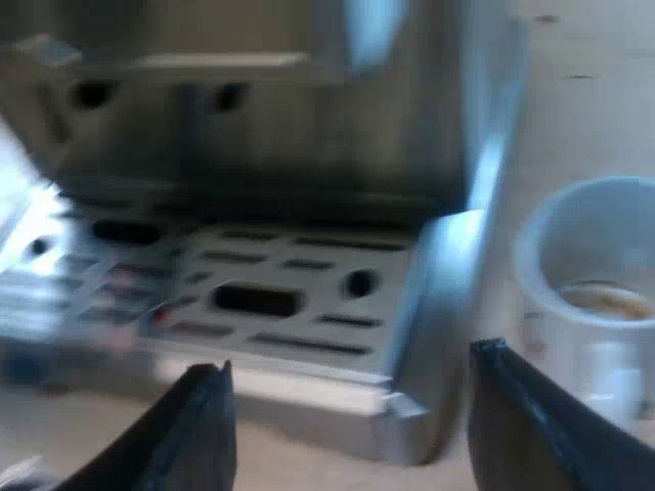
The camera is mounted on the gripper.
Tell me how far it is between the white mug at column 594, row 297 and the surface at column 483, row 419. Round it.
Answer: 26 cm
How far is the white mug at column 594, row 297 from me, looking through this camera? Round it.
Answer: 35 cm
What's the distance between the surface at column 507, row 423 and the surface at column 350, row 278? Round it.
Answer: 24 cm
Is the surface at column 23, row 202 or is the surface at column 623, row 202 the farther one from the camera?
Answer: The surface at column 23, row 202
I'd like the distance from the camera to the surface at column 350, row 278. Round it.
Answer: 34 cm
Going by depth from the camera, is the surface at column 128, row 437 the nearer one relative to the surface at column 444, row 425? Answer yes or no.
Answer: Yes
